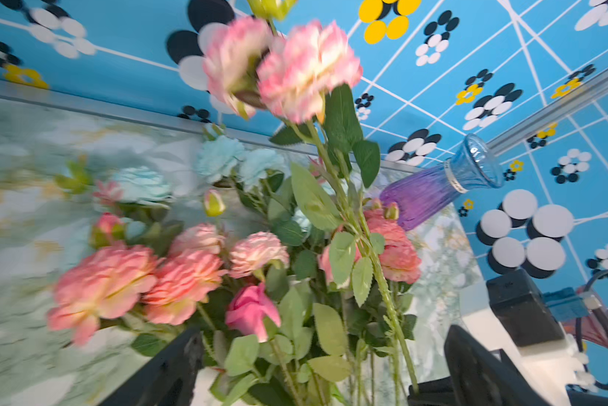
1. If I'm looking into the lens and want the vase at pixel (421, 193) moved next to the stem at pixel (273, 344), do I move it to my right or left?
right
2. In image coordinates where x increases rightward, what sign, negative or positive, does the horizontal displacement from the stem at pixel (273, 344) to the vase at pixel (421, 193) have?
positive
3. If the camera may only move in a straight line, which of the vase at pixel (421, 193) or the stem at pixel (273, 344) is the shorter trip to bump?
the stem
4. Cutting away the image from the top down, is the stem at pixel (273, 344) gone before the vase at pixel (421, 193)?
no
